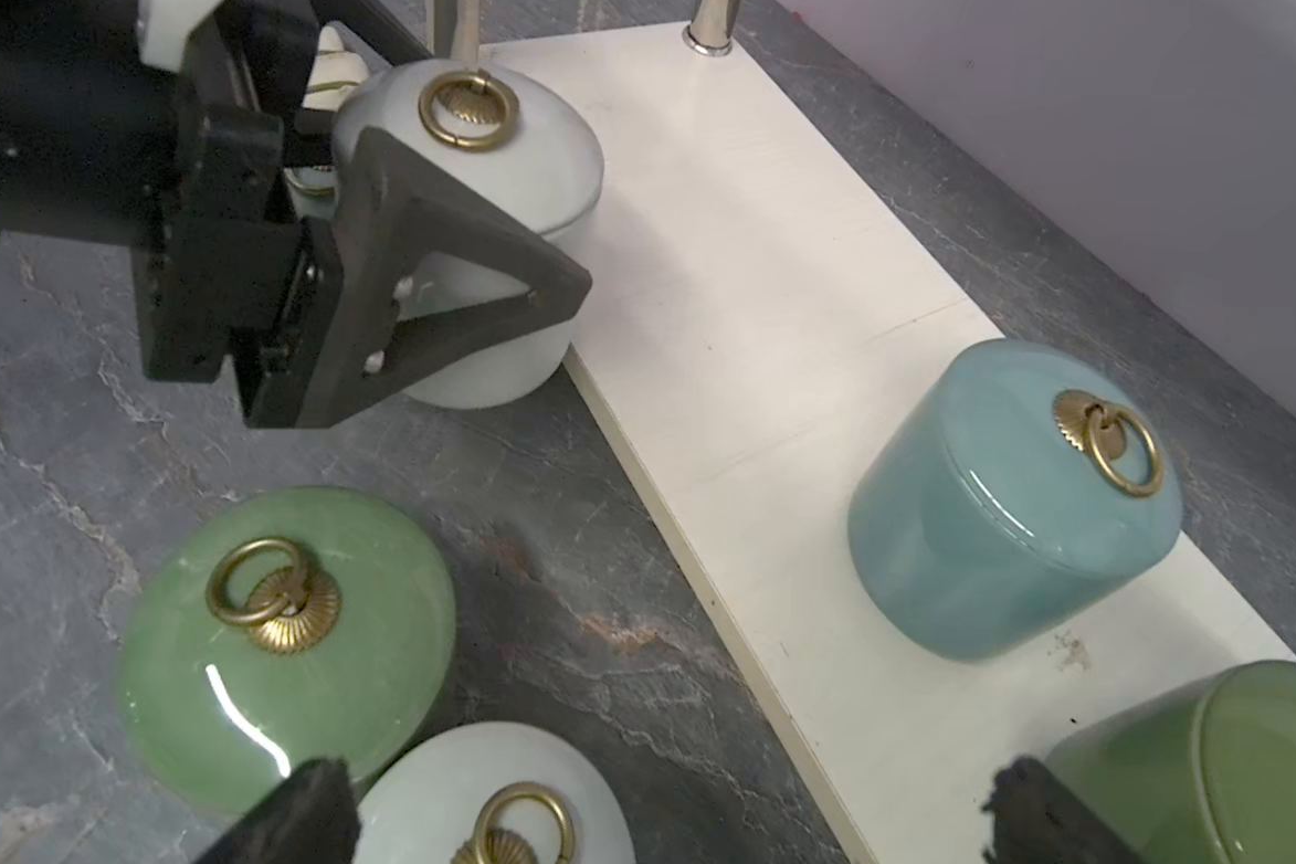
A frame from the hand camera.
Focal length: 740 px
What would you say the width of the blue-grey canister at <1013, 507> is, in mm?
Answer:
approx. 97 millimetres
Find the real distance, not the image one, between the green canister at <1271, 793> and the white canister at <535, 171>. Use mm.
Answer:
approx. 223 millimetres
